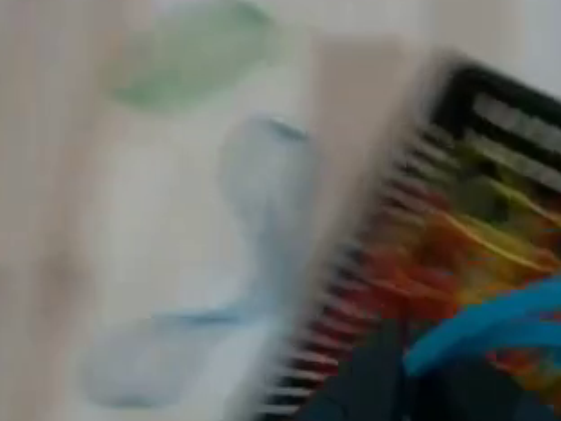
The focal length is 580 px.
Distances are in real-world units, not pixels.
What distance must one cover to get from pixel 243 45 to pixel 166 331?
5.22 inches

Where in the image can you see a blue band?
[554,315]

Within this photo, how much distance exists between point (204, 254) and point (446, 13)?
15.0 cm

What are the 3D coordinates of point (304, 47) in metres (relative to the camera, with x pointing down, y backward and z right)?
(-0.073, -0.268, 0.012)

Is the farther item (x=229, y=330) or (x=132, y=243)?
(x=132, y=243)

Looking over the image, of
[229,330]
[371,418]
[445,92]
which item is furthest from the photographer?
[229,330]

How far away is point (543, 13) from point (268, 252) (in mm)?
157

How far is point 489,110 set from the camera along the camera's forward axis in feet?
0.643

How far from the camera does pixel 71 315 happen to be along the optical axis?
265 mm

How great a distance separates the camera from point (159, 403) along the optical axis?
245 mm

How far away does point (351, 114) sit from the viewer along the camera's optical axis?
254 mm

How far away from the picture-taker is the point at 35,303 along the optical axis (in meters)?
0.270

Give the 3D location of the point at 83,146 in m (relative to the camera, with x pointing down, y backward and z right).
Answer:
(-0.029, -0.283, -0.089)

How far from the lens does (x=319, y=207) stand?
248 millimetres

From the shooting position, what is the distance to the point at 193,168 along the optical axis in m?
0.267

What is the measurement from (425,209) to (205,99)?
118 mm

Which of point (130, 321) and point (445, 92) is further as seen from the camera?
point (130, 321)

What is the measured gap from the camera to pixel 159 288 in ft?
0.844
